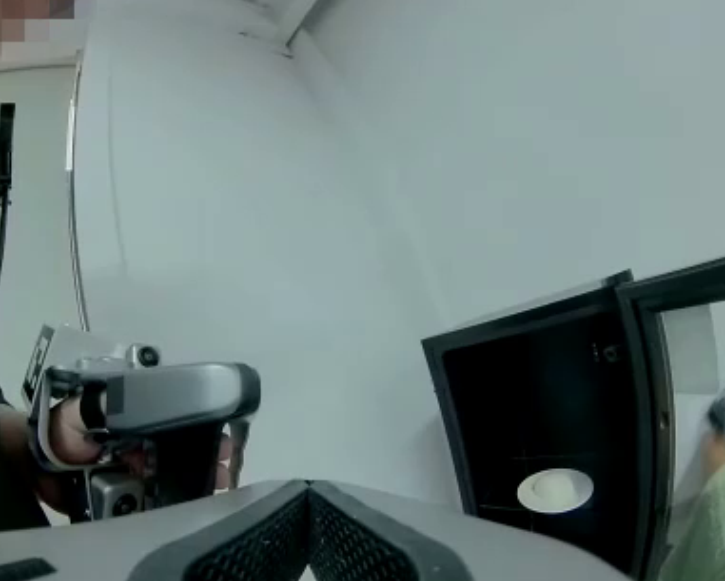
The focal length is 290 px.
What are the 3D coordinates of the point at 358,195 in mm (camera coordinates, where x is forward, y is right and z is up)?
(1217, -10, 400)

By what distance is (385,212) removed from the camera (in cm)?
122.8

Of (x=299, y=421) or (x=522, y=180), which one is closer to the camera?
(x=299, y=421)

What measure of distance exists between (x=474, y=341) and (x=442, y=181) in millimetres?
736

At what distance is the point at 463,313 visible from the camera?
3.379ft

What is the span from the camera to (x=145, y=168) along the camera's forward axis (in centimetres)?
65.0

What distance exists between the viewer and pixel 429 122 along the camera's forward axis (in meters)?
1.08

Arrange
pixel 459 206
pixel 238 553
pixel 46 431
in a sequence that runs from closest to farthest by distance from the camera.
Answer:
pixel 238 553 < pixel 46 431 < pixel 459 206

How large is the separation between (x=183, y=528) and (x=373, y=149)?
4.500 feet

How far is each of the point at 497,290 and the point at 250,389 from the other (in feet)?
3.19

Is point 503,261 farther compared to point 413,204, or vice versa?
point 413,204

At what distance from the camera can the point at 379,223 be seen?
1252 mm

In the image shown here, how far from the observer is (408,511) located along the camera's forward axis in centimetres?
7.4

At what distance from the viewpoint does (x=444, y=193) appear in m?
1.06

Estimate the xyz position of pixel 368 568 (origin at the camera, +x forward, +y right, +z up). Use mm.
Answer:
(58, 5, -76)

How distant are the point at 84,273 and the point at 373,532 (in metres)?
0.73

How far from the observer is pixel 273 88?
3.899 feet

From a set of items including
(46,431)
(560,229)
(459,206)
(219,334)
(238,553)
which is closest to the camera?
(238,553)

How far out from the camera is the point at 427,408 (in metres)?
1.01

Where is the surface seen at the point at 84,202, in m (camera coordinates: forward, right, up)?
(0.502, -0.648, 0.248)

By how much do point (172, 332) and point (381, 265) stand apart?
0.78 m

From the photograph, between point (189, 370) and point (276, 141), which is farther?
point (276, 141)

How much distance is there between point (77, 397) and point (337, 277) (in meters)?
0.86
